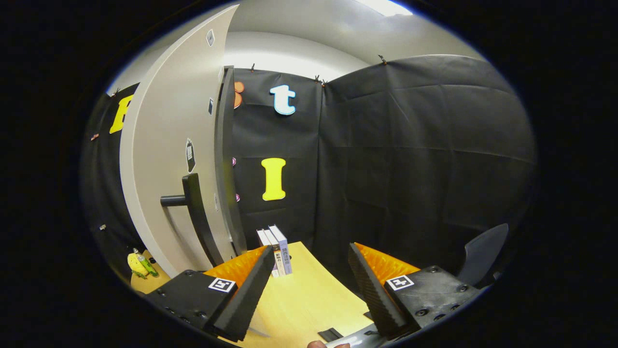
Check if the surface at [382, 106] is closer to camera than the light wooden tabletop at [309, 295].
[1] No [2] Yes
Answer: 1
Does the surface at [246, 118] lie farther from the camera than the surface at [436, 186]?
[1] Yes [2] No
Answer: 1
Which one is less deep in the scene, the surface at [263, 138] or the surface at [385, 243]?
[1] the surface at [385, 243] [2] the surface at [263, 138]
Answer: 1
the depth at the surface at [307, 203]?
[1] 1173 millimetres [2] 1936 millimetres [3] 711 millimetres
Answer: 1
Please verify whether the lens is less than 300 millimetres from the surface at [406, 118].
[1] No [2] Yes
Answer: 1
Between the surface at [406, 118] and the light wooden tabletop at [309, 295], what's the distance?
[1] 996 millimetres [2] 1875 millimetres
Answer: 1
